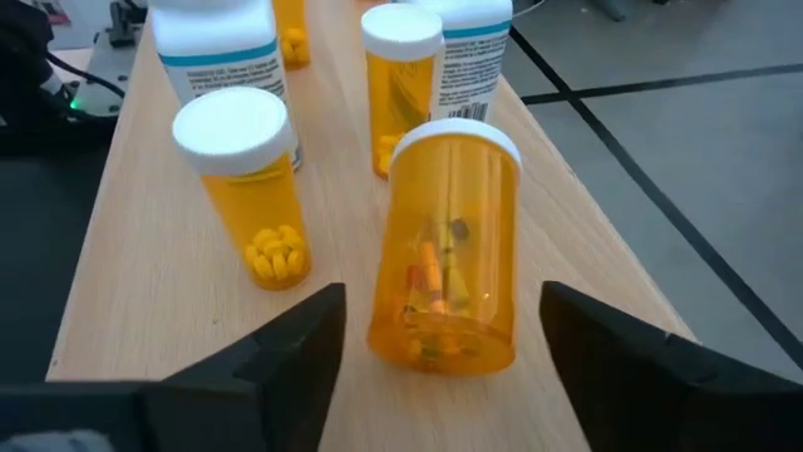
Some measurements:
From the camera's view, to reach the small orange bottle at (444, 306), which way must the white cap at (232, 132) travel horizontally?
A: right B: left
A
If you start at the white cap at (232, 132) and move toward the small orange bottle in the picture, do you go down or up?
A: down B: up
A
is the white cap at (232, 132) more than 4 centimeters across
A: No B: Yes
A
